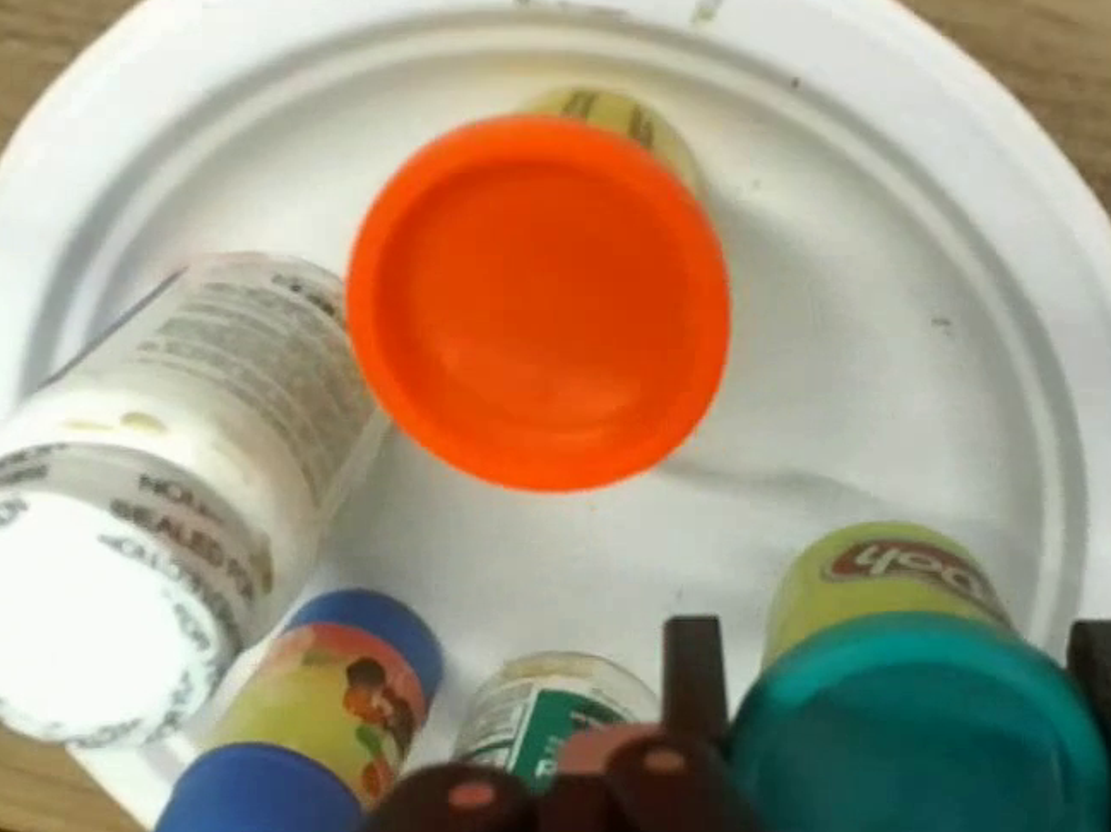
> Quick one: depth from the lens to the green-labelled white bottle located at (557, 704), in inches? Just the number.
9.4
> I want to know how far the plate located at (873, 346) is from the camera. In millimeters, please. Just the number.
218
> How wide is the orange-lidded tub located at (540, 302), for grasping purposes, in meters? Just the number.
0.050
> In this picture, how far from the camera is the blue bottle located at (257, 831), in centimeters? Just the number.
19.3
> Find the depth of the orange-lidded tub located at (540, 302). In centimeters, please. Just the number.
16.5
